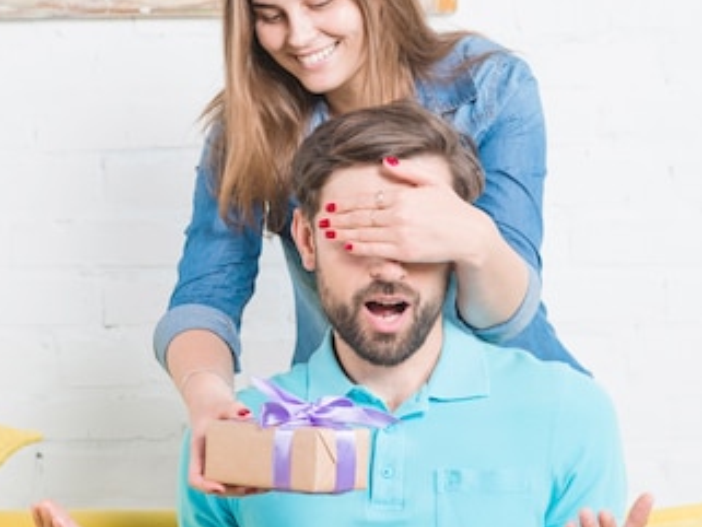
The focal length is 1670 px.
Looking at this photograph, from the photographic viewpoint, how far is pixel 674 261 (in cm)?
297

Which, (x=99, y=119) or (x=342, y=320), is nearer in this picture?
(x=342, y=320)

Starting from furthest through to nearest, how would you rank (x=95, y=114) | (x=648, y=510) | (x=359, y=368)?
(x=95, y=114) → (x=359, y=368) → (x=648, y=510)

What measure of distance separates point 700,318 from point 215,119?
44.0 inches

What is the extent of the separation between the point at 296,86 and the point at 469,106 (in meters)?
0.23

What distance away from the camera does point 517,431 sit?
1834 millimetres

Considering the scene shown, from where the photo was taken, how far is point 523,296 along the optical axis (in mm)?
1980

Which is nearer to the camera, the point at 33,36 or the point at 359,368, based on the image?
the point at 359,368

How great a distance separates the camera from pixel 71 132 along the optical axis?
2.86 metres

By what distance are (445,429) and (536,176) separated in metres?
0.48

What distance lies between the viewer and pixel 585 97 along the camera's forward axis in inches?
115

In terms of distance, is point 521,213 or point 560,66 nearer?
point 521,213

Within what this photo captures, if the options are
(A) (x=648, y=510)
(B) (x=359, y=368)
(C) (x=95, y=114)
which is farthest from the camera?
(C) (x=95, y=114)

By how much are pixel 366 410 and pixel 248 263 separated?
66 centimetres

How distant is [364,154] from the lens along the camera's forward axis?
1.84 meters

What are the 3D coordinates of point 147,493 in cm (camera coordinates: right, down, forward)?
(-36, 41, 295)

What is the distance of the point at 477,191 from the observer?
1.98 meters

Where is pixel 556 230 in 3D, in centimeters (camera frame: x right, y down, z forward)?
(36, -6, 294)

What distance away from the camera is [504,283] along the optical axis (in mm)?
1908

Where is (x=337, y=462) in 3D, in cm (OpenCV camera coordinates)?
(-1, 18, 154)

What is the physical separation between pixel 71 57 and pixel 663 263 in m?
1.09

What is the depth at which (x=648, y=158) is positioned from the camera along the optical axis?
2.95 meters

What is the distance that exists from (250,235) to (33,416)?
87cm
